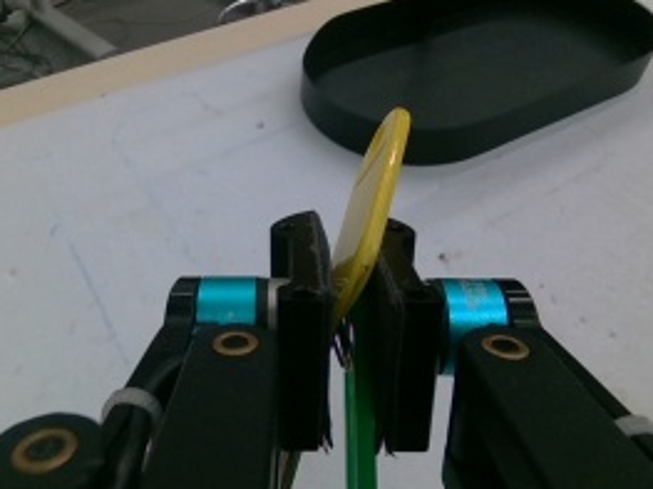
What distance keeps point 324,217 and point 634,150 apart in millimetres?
218

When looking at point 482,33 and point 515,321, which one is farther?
point 482,33

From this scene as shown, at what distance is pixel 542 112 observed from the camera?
1.195 feet

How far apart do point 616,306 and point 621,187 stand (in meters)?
0.096

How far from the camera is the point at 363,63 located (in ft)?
1.384

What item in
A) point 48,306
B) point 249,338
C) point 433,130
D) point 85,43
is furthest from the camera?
point 85,43

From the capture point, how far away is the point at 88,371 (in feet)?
0.795

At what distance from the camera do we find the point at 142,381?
0.069 meters

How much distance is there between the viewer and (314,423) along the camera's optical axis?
0.083m

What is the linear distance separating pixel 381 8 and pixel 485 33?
0.324 ft

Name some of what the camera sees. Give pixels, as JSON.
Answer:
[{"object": "yellow tag", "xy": [368, 202]}]

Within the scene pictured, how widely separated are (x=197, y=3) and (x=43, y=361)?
6.087ft

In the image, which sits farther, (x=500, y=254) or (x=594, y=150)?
(x=594, y=150)

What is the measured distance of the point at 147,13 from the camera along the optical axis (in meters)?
1.772

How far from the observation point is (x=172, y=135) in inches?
14.04

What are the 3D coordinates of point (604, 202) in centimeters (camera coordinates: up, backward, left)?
(2.6, -33.5, -16.6)

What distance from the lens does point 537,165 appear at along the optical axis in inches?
13.98

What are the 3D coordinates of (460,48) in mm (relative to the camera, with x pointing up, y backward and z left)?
(160, -444, -108)
